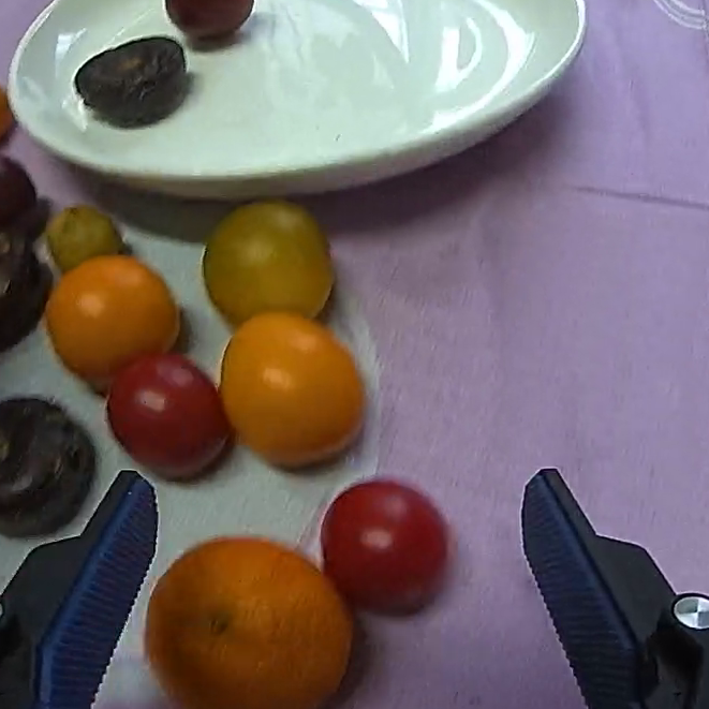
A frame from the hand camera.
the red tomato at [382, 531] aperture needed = 2.7 cm.
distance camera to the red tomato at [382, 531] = 13.3 cm.
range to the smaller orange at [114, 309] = 17.2 cm.
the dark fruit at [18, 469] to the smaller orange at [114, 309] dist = 5.1 cm.
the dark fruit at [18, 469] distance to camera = 15.5 cm.
